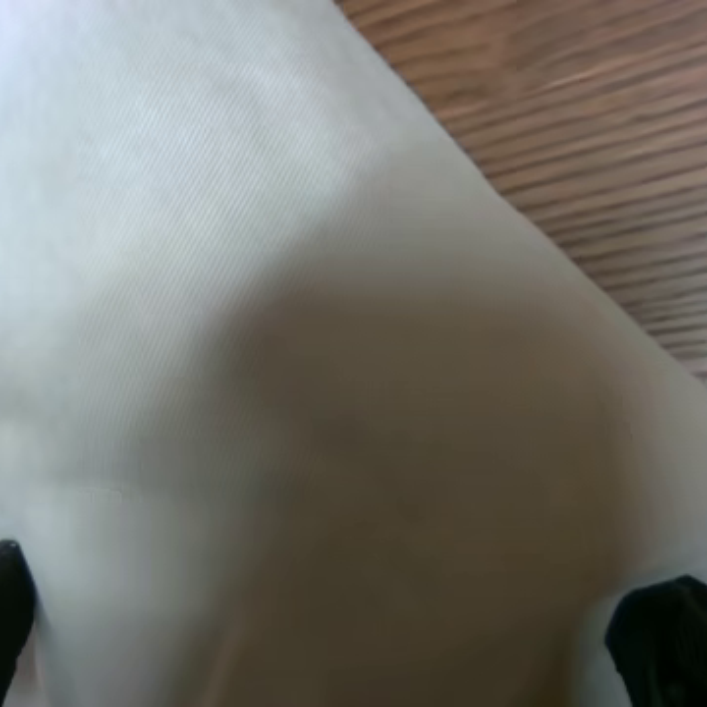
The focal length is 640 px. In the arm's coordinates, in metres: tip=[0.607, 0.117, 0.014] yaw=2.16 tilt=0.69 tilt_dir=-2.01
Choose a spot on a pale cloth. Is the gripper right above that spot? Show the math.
Pale cloth: pixel (193, 334)
Where the gripper would land: (359, 563)
Offset right in the picture ~ -0.030 m
Offset up in the picture ~ 0.041 m
Picture right, in the arm's axes = (cos(yaw), sin(yaw)) = (cos(2.16), sin(2.16)) = (-0.556, 0.831)
Picture up, in the arm's axes = (-sin(yaw), cos(yaw)) = (-0.831, -0.556)
Move = offset right * picture right + offset up * picture up = -0.030 * (-0.556, 0.831) + 0.041 * (-0.831, -0.556) = (-0.017, -0.048) m
New position = tip + move = (0.607, 0.117) + (-0.017, -0.048) = (0.590, 0.069) m
Distance to move = sqrt((-0.017)**2 + (-0.048)**2) = 0.051 m
Lined up (within 0.02 m)? 0.051 >= 0.02, so no
